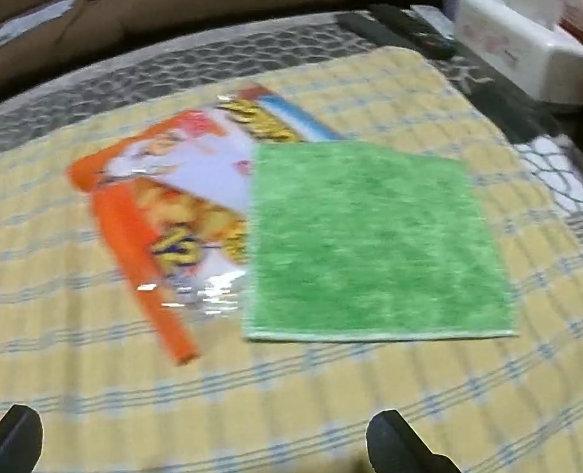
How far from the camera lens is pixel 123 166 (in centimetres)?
29.6

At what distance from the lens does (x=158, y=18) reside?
2.829ft

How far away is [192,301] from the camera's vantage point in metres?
0.231

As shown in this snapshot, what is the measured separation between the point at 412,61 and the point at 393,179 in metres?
0.231

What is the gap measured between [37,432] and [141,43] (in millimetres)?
1046

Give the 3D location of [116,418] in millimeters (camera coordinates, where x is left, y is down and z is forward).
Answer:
(96, 101, 189)

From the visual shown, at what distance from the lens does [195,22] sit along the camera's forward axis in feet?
2.926

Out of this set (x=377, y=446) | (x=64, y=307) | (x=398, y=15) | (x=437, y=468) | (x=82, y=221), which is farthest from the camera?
(x=398, y=15)

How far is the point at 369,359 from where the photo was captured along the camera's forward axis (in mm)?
211

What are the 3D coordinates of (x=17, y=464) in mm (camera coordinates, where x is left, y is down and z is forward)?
(64, 54, 66)

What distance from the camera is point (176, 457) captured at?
0.578 ft

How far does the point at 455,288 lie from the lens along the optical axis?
0.232 m

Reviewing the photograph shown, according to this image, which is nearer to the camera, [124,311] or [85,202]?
[124,311]

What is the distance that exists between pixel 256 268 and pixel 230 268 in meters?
0.017

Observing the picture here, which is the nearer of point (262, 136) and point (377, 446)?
point (377, 446)

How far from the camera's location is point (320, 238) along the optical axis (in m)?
0.247

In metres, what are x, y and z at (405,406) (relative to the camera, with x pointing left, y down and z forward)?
(-0.065, 0.087, 0.193)

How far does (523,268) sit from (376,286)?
0.115 m

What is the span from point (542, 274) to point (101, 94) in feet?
1.640

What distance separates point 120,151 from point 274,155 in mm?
137

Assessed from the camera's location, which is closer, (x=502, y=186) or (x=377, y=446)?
(x=377, y=446)

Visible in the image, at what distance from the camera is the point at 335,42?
1.583ft

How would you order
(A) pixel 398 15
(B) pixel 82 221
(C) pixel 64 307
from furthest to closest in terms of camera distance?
1. (A) pixel 398 15
2. (B) pixel 82 221
3. (C) pixel 64 307
